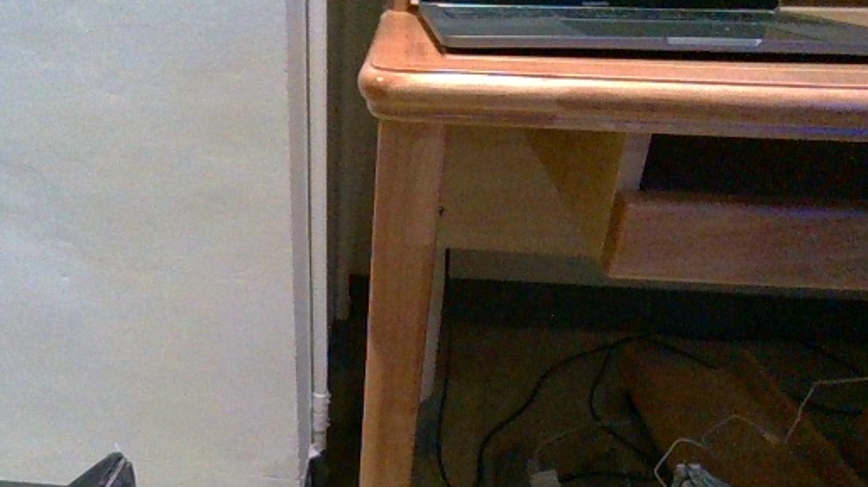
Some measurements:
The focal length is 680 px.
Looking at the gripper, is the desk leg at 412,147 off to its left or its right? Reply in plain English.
Right.
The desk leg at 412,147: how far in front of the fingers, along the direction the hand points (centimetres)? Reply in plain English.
29.6 cm more.
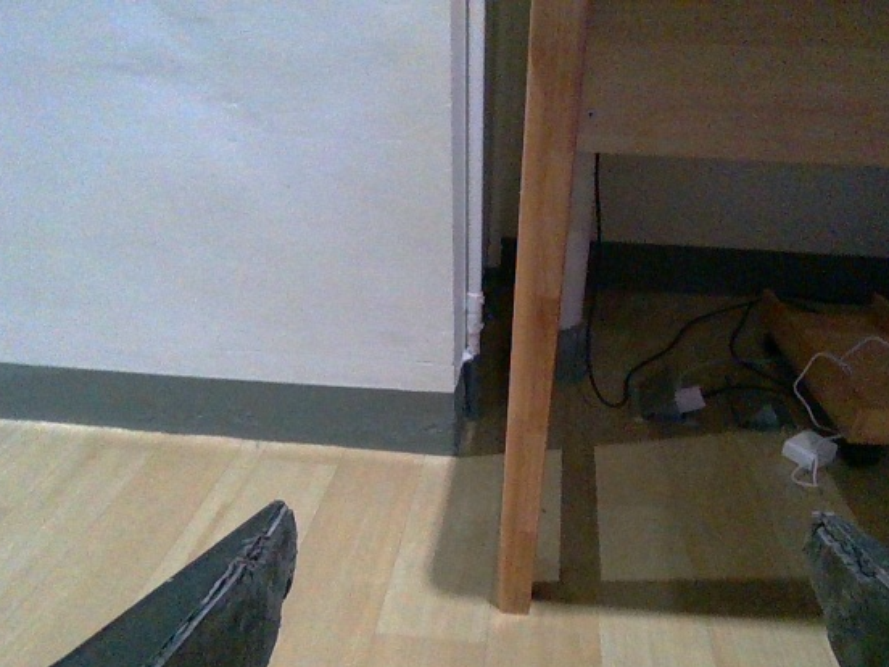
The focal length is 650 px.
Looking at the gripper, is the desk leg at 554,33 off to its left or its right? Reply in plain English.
Right.
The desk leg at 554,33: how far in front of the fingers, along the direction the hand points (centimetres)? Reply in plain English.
40.9 cm more.
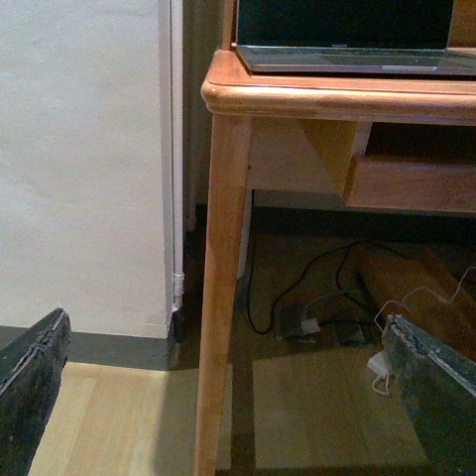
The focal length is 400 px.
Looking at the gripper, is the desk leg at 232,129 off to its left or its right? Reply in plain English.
Right.
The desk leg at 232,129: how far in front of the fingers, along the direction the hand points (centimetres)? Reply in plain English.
29.6 cm more.
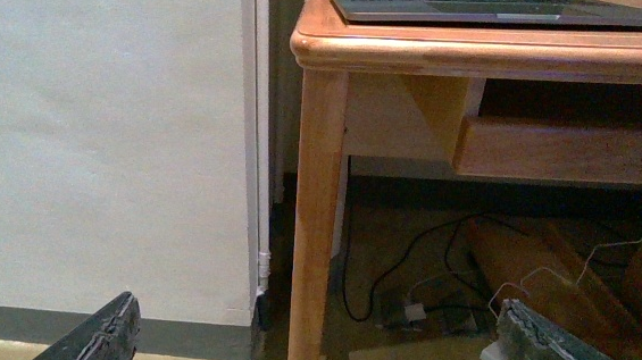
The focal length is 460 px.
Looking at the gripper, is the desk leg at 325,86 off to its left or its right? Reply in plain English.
Right.
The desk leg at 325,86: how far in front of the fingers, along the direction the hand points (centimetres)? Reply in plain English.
29.6 cm more.
